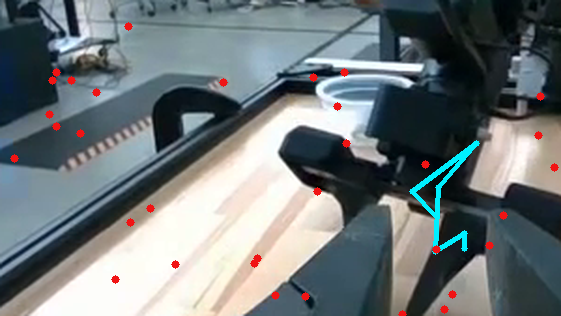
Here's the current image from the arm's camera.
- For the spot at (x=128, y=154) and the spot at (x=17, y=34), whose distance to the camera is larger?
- the spot at (x=17, y=34)
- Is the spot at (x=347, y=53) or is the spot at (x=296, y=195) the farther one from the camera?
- the spot at (x=347, y=53)
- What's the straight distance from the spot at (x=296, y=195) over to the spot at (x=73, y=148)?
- about 2.65m
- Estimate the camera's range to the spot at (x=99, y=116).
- about 3.38m
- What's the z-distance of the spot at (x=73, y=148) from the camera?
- about 3.01m
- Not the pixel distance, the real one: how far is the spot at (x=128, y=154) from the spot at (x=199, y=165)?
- about 2.34m
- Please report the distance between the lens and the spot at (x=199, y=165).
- about 0.62m
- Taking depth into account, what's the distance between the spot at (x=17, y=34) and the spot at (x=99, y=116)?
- about 0.60m
